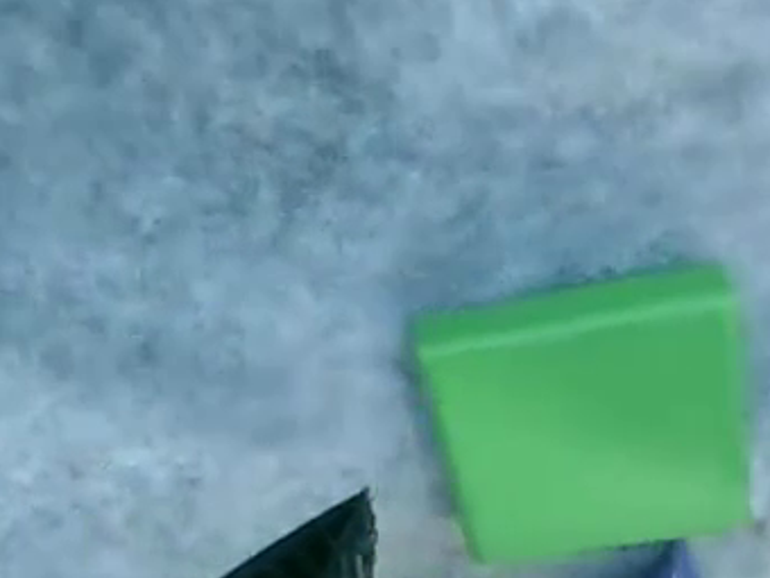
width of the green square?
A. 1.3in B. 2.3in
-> A.
